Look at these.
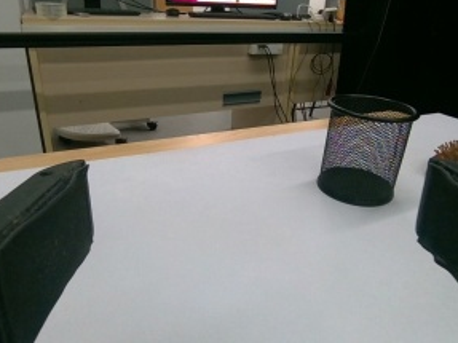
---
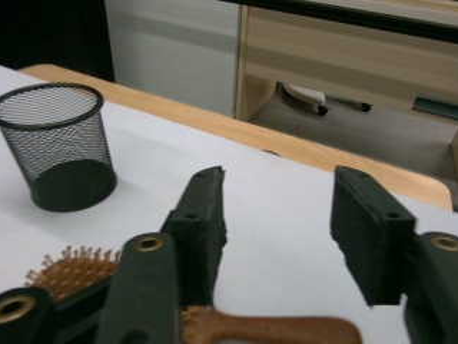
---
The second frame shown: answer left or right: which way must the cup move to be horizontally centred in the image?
right

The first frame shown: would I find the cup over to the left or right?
right

